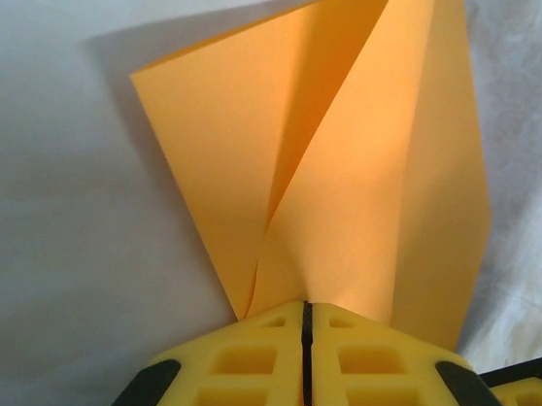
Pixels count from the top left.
[request] In the hand cam, gripper up or down to aim squarely at the paper at x=389, y=188?
1) down
2) up
[reply] 2)
[request] How much do the fingers need to go left or right to get in line with the paper at x=389, y=188?
1) 2 cm to the left
2) 2 cm to the right
[reply] 2)
[request] Quick one: depth of the paper at x=389, y=188?
1) 1 cm
2) 5 cm
3) 3 cm
4) 11 cm
[reply] 4)
